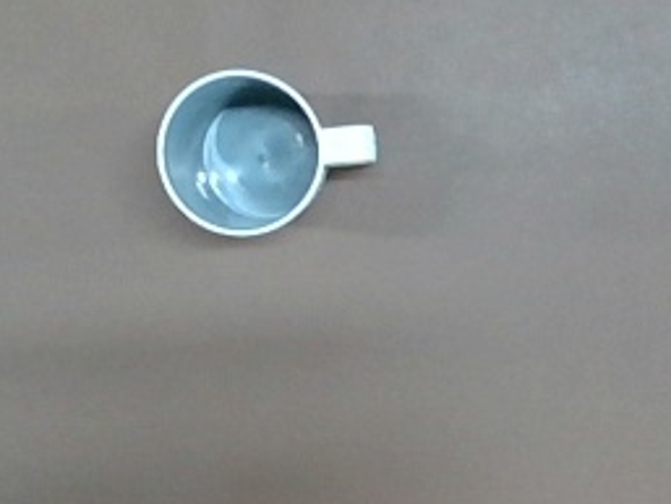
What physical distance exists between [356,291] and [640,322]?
173 millimetres

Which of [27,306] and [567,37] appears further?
[27,306]

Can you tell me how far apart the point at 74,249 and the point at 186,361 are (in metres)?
0.095

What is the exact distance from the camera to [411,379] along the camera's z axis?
612 mm

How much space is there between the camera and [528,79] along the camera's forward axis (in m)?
0.593

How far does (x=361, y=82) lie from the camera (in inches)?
23.71

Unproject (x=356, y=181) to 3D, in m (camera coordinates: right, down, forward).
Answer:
(0.013, -0.041, 0.607)

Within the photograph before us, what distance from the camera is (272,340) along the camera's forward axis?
61.8 centimetres

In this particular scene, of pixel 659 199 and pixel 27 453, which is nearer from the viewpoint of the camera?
pixel 659 199

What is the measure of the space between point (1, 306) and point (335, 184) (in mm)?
218

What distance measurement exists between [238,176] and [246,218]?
26 mm

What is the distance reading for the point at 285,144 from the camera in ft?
1.985

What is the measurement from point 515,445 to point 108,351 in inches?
10.09

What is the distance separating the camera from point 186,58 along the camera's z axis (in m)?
0.610

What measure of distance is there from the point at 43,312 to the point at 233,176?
5.69 inches

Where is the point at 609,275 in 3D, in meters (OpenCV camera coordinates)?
(0.164, 0.014, 0.597)

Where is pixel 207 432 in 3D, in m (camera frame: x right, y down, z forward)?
(-0.079, 0.112, 0.626)

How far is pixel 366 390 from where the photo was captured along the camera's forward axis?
0.615m

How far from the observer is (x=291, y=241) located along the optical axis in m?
0.613

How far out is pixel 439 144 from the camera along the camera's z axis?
60.0 centimetres
